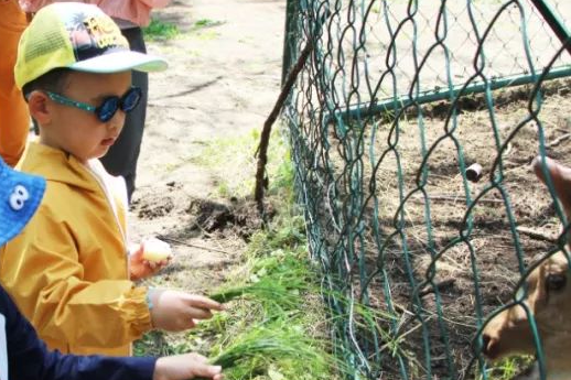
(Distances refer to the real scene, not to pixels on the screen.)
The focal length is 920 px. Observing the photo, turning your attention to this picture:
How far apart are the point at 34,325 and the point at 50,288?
101 mm

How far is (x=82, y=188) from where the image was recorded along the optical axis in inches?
77.3

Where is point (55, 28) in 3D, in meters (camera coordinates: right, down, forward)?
(-0.50, -0.36, 1.98)

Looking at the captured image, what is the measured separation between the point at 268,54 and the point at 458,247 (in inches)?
156

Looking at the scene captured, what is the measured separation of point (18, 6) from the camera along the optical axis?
4255mm

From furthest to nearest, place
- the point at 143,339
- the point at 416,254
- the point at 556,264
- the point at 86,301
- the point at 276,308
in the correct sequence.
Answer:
the point at 416,254 → the point at 143,339 → the point at 276,308 → the point at 556,264 → the point at 86,301

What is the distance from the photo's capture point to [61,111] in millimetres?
1996

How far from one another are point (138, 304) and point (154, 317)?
4 cm

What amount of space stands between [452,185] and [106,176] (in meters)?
2.97

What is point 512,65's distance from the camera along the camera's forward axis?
7.22 metres

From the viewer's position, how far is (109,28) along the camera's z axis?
207cm

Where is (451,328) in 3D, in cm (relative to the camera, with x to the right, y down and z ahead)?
(61, 52, 353)

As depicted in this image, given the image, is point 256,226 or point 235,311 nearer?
point 235,311

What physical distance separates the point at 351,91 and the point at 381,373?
3.19ft

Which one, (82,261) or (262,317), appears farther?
(262,317)

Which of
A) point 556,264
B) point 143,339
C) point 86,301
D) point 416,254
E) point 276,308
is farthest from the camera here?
point 416,254

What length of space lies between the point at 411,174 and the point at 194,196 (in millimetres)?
1110

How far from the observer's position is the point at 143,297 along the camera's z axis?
71.1 inches

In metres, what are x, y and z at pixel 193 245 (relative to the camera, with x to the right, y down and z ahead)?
(-0.43, 0.26, 4.25)

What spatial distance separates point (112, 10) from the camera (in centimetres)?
335

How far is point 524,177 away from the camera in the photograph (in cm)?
483

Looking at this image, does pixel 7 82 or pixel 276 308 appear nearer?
pixel 276 308

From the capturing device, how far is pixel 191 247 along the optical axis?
13.9 ft
